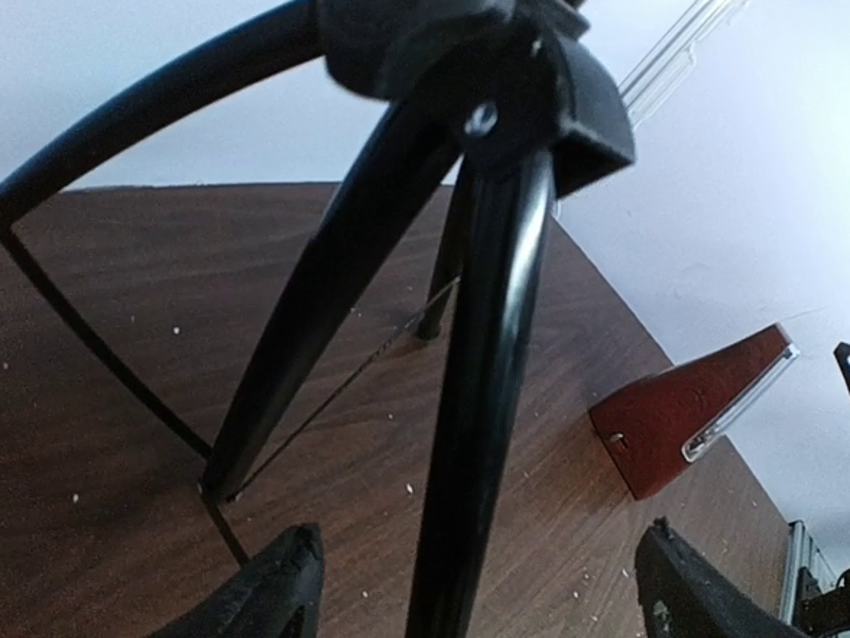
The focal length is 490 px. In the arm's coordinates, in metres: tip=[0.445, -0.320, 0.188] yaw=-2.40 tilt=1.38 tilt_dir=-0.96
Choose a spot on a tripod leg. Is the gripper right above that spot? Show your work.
Tripod leg: pixel (486, 359)
Spot straight below the gripper: below the image
Offset right in the image ~ -0.027 m
Offset up in the image ~ 0.010 m
Image right, in the arm's axes = (cos(yaw), sin(yaw)) = (cos(-2.40), sin(-2.40)) = (-0.737, -0.675)
Image up, in the arm's axes = (-sin(yaw), cos(yaw)) = (0.675, -0.737)
Move = offset right * image right + offset up * image up = -0.027 * (-0.737, -0.675) + 0.010 * (0.675, -0.737) = (0.027, 0.011) m
New position = tip + move = (0.445, -0.320) + (0.027, 0.011) = (0.472, -0.309) m
Length of the move = sqrt(0.027**2 + 0.011**2) = 0.029 m
Lined up (within 0.02 m)? 0.029 >= 0.02, so no
